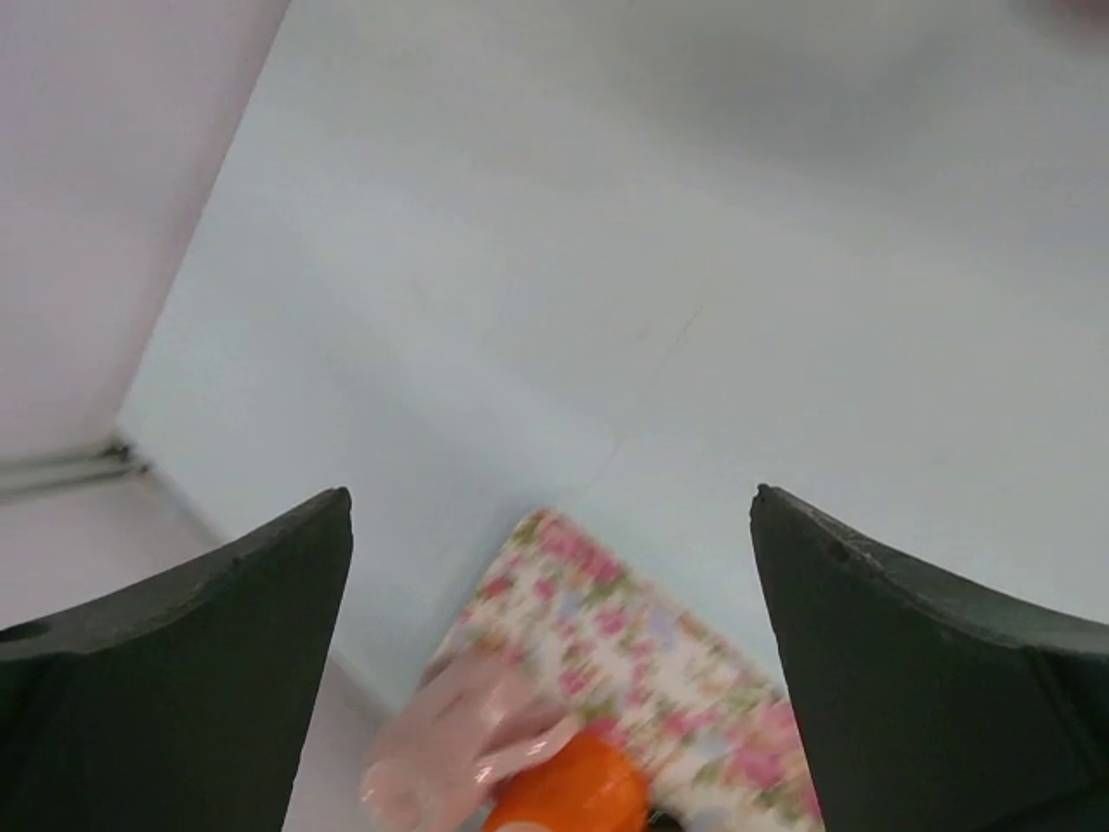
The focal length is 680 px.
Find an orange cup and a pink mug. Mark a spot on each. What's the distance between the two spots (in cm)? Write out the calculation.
Orange cup: at (586, 789), depth ≈ 41.4 cm
Pink mug: at (475, 727), depth ≈ 41.3 cm
Offset in the image plane ≈ 7.9 cm
Depth offset = 41.4 − 41.3 = 0.1 cm
Total distance = √(offset in the image plane² + depth offset²) = √(7.9² + 0.1²) = 7.9 cm
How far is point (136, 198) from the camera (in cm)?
50.4
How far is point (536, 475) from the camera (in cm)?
45.8
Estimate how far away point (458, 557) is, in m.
0.489
